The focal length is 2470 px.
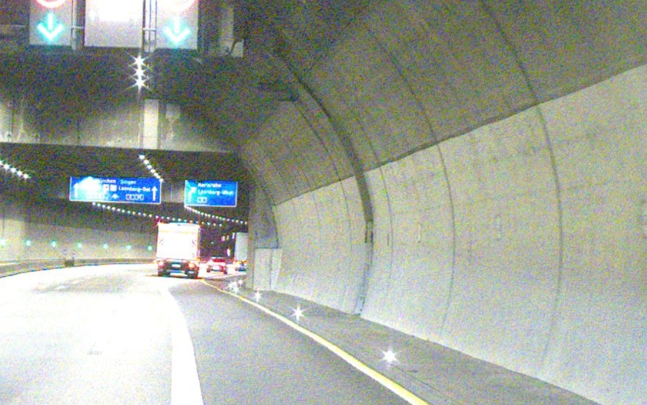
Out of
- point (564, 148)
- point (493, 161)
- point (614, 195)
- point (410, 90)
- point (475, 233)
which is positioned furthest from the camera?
point (410, 90)

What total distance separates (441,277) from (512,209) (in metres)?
8.59

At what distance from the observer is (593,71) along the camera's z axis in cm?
2438

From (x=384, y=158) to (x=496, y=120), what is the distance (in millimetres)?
17936

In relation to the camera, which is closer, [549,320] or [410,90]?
[549,320]

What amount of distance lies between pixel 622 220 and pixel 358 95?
2426 cm

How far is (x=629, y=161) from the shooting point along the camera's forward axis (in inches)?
937

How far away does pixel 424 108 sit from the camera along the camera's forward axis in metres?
39.6

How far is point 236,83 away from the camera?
73.3 metres

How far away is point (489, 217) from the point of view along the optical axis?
35466 millimetres

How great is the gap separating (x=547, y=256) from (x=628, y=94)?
21.9 ft

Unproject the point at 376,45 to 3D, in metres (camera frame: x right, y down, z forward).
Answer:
(0.87, -2.55, 40.62)

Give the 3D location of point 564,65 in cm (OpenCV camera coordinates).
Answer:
(250, -141, 2585)

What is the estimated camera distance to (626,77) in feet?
75.1

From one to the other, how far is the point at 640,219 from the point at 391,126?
2305cm

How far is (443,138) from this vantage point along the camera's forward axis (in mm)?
38983

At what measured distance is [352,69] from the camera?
153 feet

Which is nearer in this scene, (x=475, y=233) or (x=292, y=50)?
(x=475, y=233)

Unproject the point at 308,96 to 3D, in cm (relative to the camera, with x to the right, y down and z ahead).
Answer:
(-36, -250, 5886)

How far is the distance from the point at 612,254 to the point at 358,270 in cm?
3606

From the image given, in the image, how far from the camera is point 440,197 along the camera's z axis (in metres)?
41.7

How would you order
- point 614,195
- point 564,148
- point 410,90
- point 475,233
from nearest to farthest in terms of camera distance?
point 614,195 < point 564,148 < point 475,233 < point 410,90
